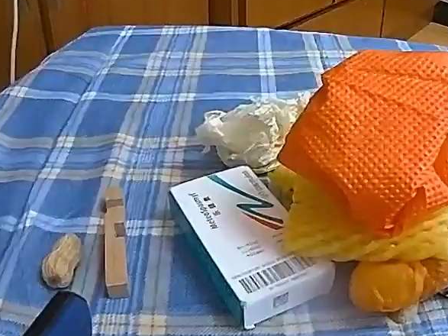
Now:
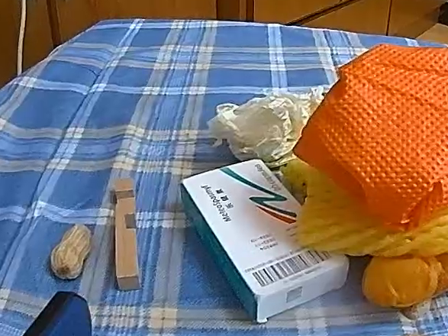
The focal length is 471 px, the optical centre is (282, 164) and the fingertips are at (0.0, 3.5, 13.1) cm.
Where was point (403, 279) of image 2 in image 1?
[388, 284]
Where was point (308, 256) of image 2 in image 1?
[294, 263]
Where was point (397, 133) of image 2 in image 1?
[380, 139]
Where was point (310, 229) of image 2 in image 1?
[296, 235]
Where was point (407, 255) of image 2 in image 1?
[392, 260]
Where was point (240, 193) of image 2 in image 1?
[227, 200]
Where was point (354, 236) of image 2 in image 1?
[339, 242]
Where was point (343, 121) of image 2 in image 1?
[325, 127]
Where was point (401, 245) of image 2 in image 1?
[385, 250]
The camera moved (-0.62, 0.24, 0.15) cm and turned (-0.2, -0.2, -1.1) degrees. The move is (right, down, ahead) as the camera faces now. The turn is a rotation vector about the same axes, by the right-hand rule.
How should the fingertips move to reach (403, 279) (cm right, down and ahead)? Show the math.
Same point in image 1: (388, 284)
Lens distortion: small
Corrected for the turn = (388, 284) rotated by (0.2, 0.2, 1.1) degrees = (387, 284)
Parallax in x = 387 - 403 = -16 px
Pixels from centre = 387 - 282 = 105 px
Depth = (focal length * move right - pixels from centre * move ahead) / parallax = (471 * (-0.62) - 105 * 0.15) / (-16) = (-292.02 - 15.75) / (-16) = -307.77 / (-16) = 19.2 cm
Right of the camera ~ 5.2 cm
Down from the camera ~ 4.9 cm
Offset = (right, down, depth) - fingertips = (5.2, 4.9, 19.2) - (0.0, 3.5, 13.1) = (5.2, 1.4, 6.1) cm
Between the fingers? no
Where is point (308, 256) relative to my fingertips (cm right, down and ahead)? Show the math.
Same point in image 1: (294, 263)
Lens distortion: small
Corrected for the turn = (294, 263) rotated by (0.2, 0.2, 1.1) degrees = (294, 262)
Parallax in x = 294 - 308 = -14 px
Pixels from centre = 294 - 282 = 12 px
Depth = (focal length * move right - pixels from centre * move ahead) / parallax = (471 * (-0.62) - 12 * 0.15) / (-14) = (-292.02 - 1.8) / (-14) = -293.82 / (-14) = 21.0 cm
Right of the camera = (x - centre x) * depth / focal length = (308 - 282) * 21.0 / 471 = 1.2 cm
Down from the camera = (y - centre y) * depth / focal length = (256 - 164) * 21.0 / 471 = 4.1 cm
Offset = (right, down, depth) - fingertips = (1.2, 4.1, 21.0) - (0.0, 3.5, 13.1) = (1.2, 0.6, 7.9) cm
Between the fingers? no
